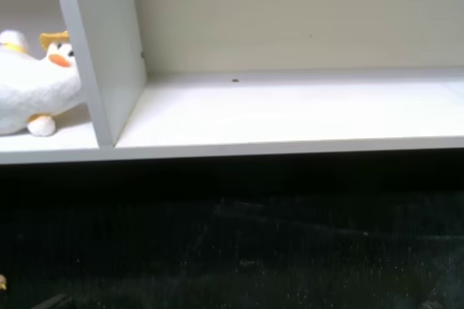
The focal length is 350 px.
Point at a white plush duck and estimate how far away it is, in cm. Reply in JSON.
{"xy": [13, 89], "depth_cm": 28.5}
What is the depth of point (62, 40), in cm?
30.0
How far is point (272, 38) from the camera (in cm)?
42.6
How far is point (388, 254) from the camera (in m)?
0.32
